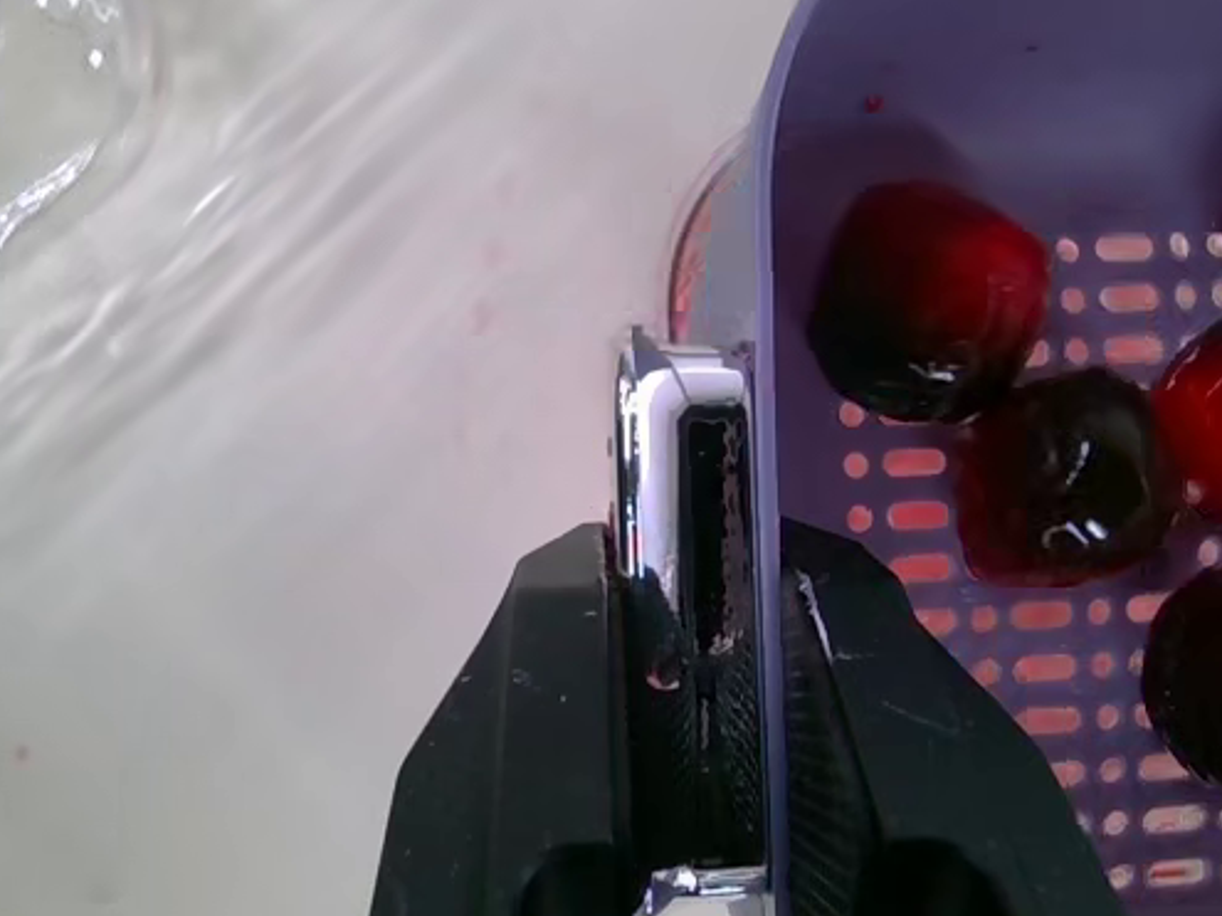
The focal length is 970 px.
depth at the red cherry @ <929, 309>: 11.7cm
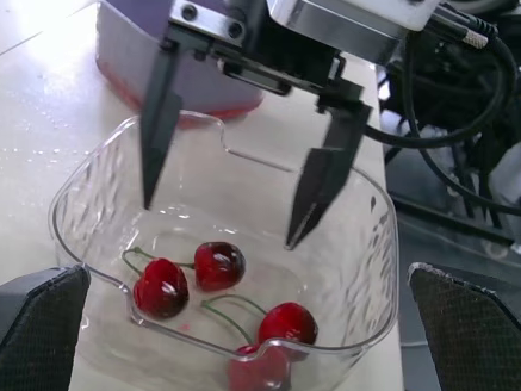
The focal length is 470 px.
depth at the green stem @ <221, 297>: 27.5cm
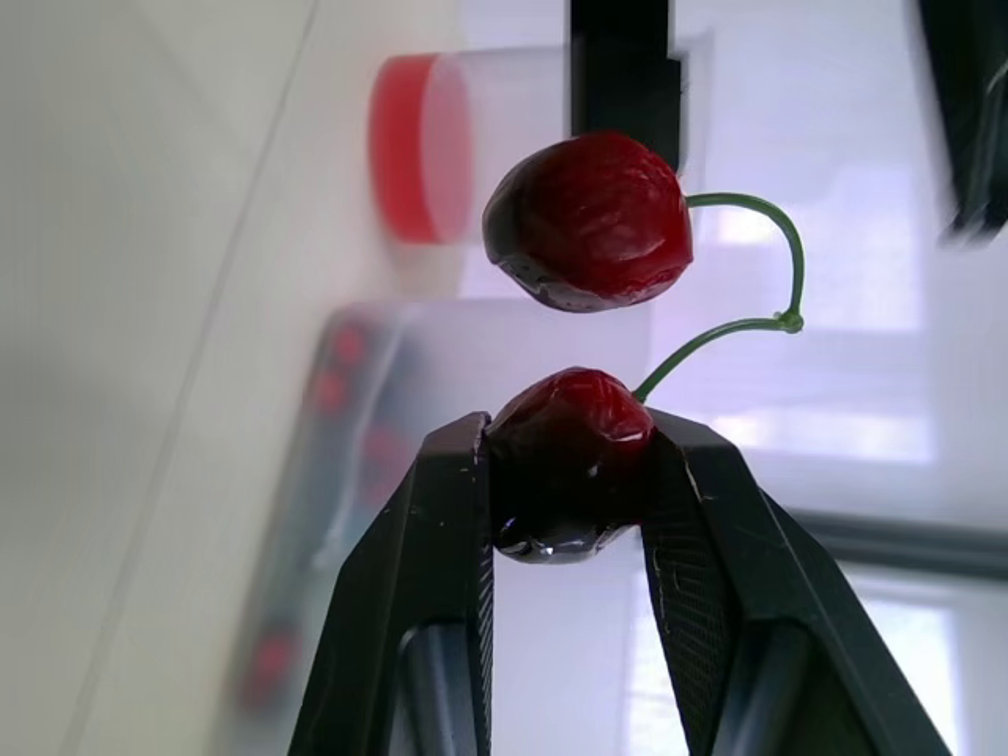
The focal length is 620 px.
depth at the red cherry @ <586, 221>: 8.4cm
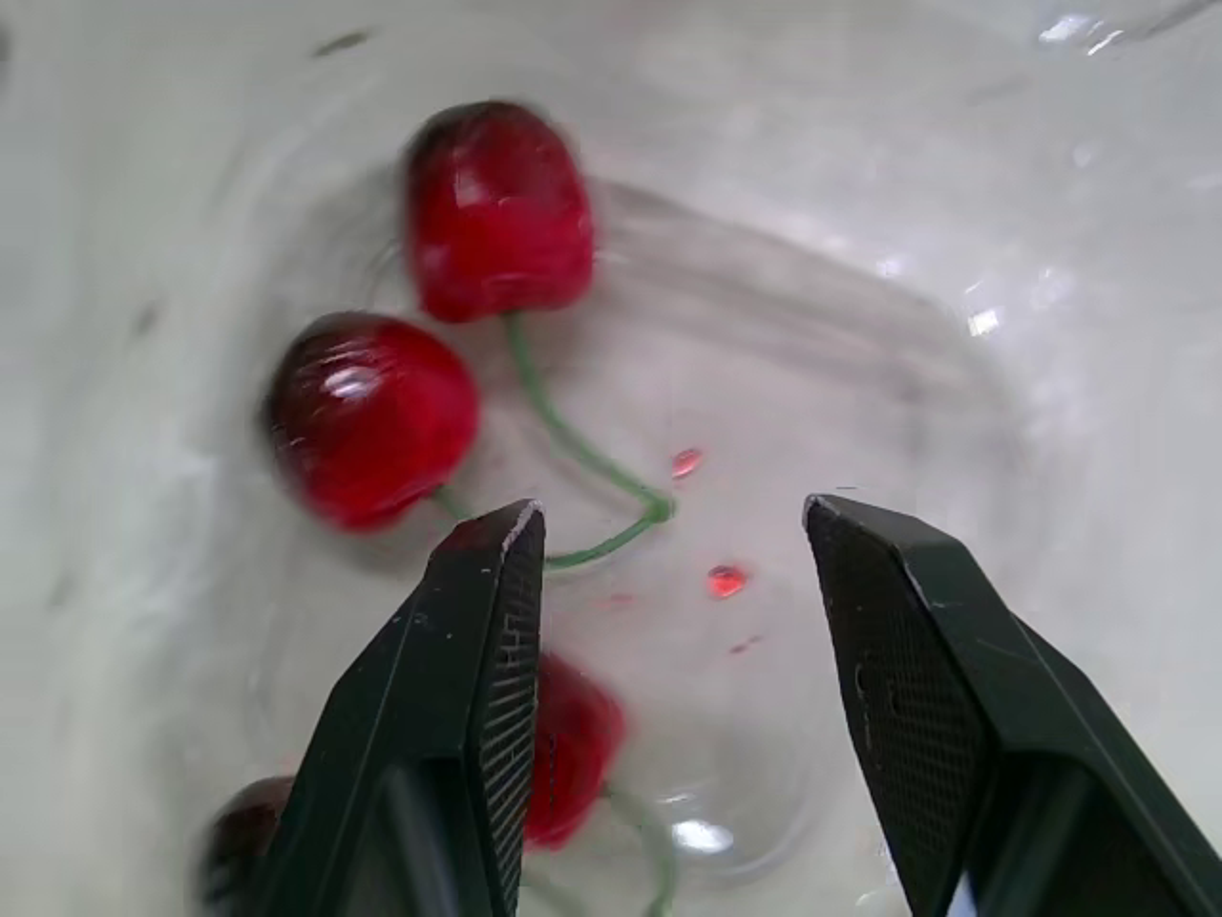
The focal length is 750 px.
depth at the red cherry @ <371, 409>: 10.0cm
